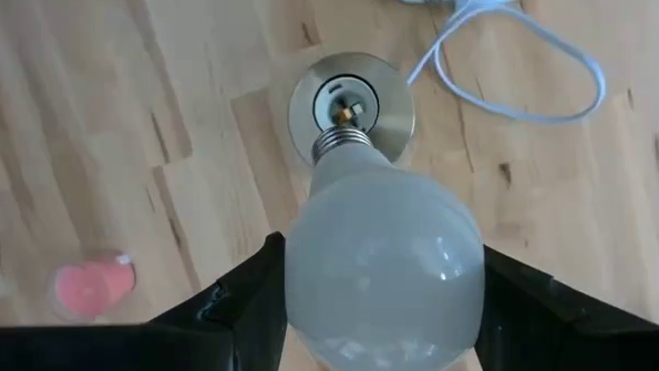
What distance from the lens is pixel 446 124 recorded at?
0.286 m

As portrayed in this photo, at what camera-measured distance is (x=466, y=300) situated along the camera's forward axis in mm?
83

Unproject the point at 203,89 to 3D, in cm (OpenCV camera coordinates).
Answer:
(-10.5, -8.0, 30.4)

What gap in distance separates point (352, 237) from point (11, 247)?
397 mm

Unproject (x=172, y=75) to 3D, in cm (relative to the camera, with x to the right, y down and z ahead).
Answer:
(-13.2, -9.2, 30.5)

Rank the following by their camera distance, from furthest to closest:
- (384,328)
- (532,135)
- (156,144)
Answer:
(156,144), (532,135), (384,328)

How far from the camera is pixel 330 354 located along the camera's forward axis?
87mm

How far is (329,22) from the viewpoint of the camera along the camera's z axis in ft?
0.940

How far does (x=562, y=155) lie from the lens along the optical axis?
0.916 feet

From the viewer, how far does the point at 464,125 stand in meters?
0.285

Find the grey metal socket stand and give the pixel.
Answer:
[351,100]

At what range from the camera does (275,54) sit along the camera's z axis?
0.964 ft

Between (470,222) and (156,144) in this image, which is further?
(156,144)

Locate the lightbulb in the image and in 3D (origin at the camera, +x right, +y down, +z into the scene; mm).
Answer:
(384, 270), at (13, 20, 83)

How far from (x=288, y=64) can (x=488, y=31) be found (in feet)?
0.523

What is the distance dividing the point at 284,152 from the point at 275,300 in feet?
0.752

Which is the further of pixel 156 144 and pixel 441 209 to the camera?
pixel 156 144

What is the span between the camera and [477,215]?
11.50 inches

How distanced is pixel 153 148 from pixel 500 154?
0.954 feet
